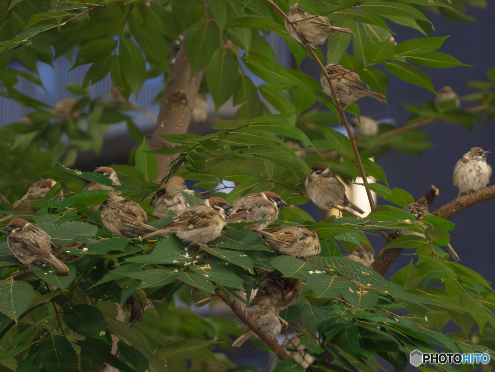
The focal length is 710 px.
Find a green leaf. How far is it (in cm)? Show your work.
Pixel: (435, 60)
Endpoints: (405, 56), (470, 65)
Size in the image = sqrt((470 - 405)**2 + (65 - 56)**2) = 66 px
Physical size ~ 9.5 cm
Depth = focal length * physical size / size in the image = 710 * 9.5 / 66 = 102.2 cm
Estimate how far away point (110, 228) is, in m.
0.90
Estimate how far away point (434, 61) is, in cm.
103.3
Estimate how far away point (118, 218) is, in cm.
88.6
